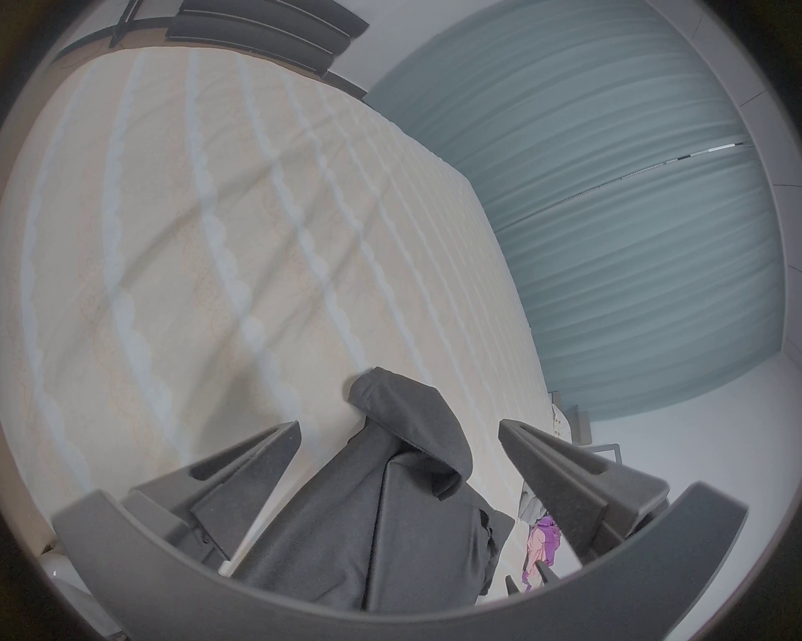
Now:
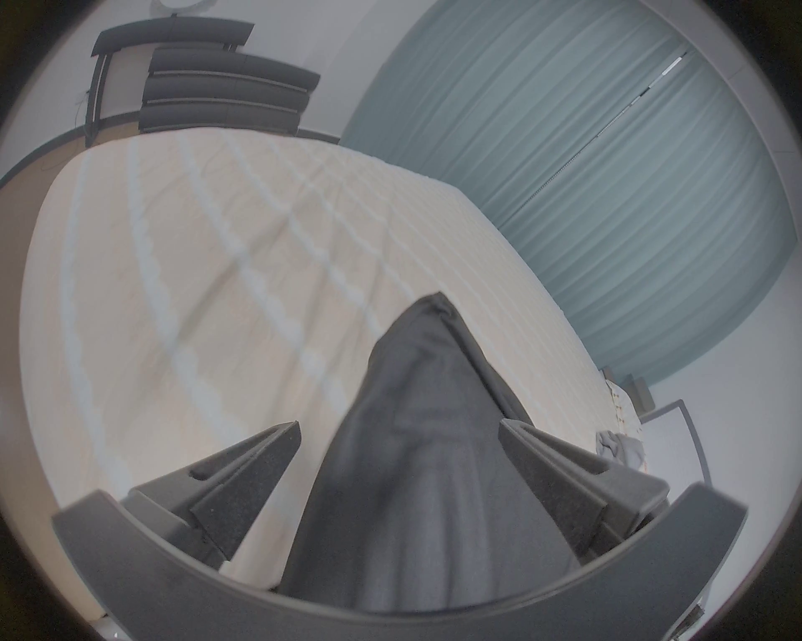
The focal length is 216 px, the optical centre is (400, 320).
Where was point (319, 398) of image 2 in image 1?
[253, 373]
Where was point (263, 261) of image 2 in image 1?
[228, 210]
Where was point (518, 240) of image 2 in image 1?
[510, 248]
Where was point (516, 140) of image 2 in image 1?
[541, 153]
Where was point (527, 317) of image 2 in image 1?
[494, 327]
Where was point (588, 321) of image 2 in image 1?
[552, 345]
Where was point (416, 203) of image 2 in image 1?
[419, 182]
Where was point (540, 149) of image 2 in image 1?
[561, 170]
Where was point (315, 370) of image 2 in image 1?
[254, 342]
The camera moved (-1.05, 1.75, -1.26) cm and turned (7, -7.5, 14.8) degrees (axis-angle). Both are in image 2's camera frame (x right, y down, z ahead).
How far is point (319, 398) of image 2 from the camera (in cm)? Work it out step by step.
Match in image 1: (253, 373)
Lens distortion: too large to triangulate
Depth by eye ~ 14.2 cm
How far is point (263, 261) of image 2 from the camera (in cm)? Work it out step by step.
Match in image 1: (228, 210)
Lens distortion: too large to triangulate
Depth by eye ~ 17.0 cm
